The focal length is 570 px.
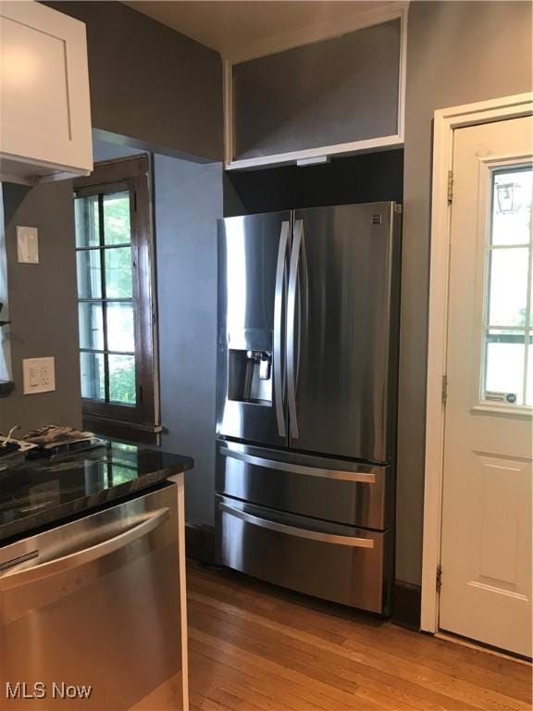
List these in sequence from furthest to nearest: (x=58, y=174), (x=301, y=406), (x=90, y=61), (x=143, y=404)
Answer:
1. (x=143, y=404)
2. (x=301, y=406)
3. (x=90, y=61)
4. (x=58, y=174)

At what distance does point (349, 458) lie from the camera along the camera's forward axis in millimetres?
2498

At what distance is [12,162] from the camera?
1.69 m

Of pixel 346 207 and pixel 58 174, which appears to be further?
pixel 346 207

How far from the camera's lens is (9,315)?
79.0 inches

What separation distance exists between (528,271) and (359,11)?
1.28 m

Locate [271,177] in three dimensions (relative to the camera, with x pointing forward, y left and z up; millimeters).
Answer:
(3219, -29, 1007)

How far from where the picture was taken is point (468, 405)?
7.66 ft

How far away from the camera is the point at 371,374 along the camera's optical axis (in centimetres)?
240

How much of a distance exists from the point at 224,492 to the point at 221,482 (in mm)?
53

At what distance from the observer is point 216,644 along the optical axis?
2404 millimetres

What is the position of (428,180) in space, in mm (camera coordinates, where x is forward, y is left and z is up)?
(2334, -665, 715)

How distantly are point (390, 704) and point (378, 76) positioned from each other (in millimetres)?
2470

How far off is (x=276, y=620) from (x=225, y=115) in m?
2.44

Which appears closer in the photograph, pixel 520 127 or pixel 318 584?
pixel 520 127

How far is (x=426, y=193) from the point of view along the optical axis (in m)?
2.35

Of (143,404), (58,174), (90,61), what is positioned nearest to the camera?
(58,174)

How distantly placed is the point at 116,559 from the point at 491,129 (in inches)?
79.2

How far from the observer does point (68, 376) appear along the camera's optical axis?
2.20m

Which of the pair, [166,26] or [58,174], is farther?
[166,26]

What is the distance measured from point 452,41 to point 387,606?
236 cm

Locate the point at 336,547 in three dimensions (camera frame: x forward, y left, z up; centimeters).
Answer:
(254, -31, -86)

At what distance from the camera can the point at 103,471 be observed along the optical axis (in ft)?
5.44
